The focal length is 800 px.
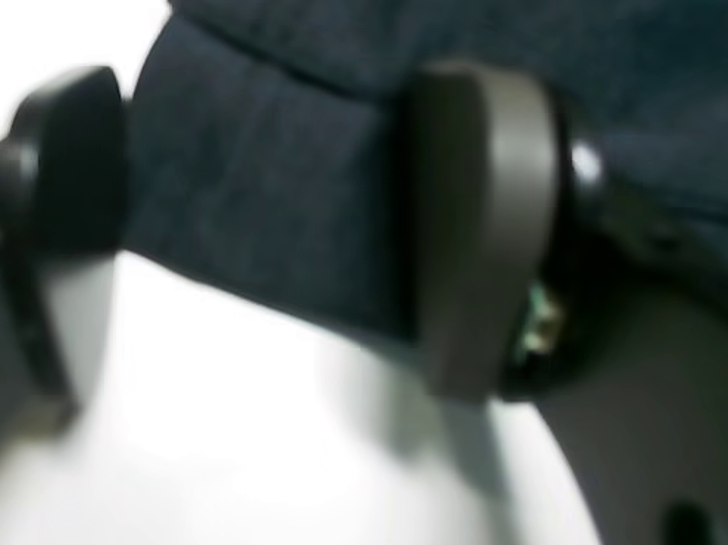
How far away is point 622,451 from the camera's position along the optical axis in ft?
0.283

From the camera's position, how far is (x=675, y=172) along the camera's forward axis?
0.386 ft

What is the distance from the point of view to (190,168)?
11.8 cm

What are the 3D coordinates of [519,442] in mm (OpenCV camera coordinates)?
(21, 24, 119)

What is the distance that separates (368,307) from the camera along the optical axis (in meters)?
0.118

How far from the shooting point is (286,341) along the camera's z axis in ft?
0.383

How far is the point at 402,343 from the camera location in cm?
11.9

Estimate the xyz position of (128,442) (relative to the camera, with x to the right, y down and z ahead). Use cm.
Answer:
(-3.3, 2.4, 11.2)

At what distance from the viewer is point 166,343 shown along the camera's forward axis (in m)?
0.115

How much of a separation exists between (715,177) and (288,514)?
0.076 meters

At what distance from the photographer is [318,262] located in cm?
11.8

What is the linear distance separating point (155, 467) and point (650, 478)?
0.064 metres

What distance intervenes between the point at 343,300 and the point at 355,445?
0.020 meters

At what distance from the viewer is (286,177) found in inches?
4.63

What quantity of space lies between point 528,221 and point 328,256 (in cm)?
4.0

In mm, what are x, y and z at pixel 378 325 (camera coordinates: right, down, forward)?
(2, 7, 118)
